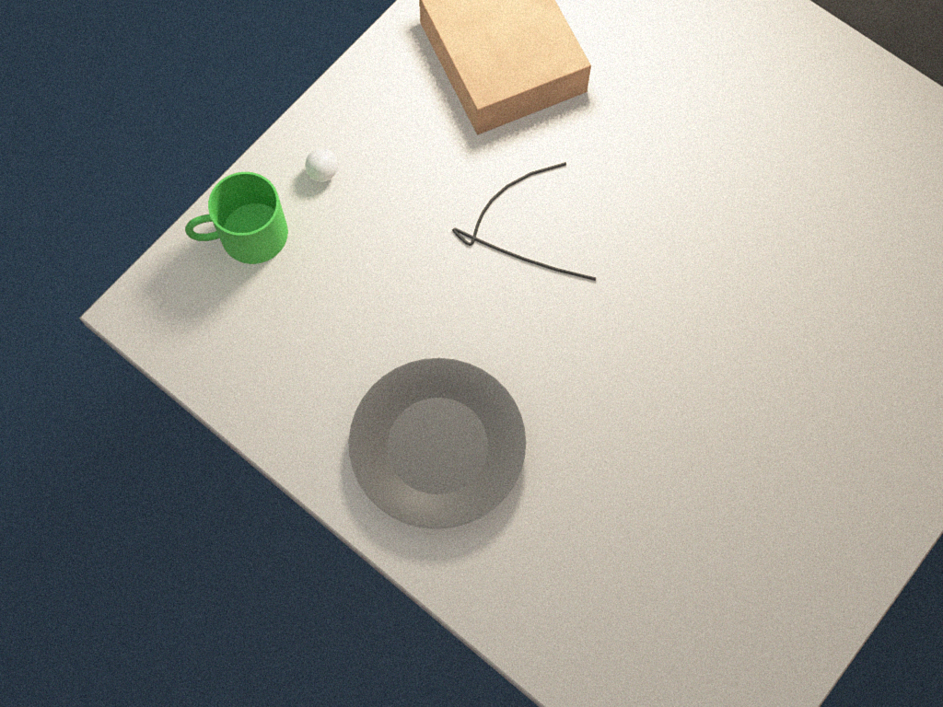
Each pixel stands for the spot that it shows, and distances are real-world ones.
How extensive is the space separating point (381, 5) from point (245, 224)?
3.564 feet

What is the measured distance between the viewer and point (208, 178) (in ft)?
8.074

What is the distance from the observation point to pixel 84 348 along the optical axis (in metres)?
2.342

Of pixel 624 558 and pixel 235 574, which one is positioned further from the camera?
pixel 235 574

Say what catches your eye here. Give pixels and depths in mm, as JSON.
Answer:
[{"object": "plate", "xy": [436, 443], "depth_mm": 1558}]

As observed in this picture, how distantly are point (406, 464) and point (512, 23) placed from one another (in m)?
0.600

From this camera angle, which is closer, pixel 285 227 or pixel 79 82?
pixel 285 227

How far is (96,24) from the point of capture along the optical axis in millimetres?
2577

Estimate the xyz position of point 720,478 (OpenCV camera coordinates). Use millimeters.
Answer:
(301, 151, 1548)

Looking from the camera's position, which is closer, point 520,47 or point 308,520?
point 520,47

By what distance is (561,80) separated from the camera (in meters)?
1.669

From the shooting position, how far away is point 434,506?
1524mm

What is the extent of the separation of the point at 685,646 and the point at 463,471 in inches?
12.96

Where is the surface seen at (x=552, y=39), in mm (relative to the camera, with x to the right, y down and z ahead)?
(106, -412, 1680)

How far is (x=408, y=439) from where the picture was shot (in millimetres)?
1559

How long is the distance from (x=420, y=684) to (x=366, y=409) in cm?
76.1

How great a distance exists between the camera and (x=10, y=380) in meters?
2.320

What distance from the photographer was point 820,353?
5.260ft
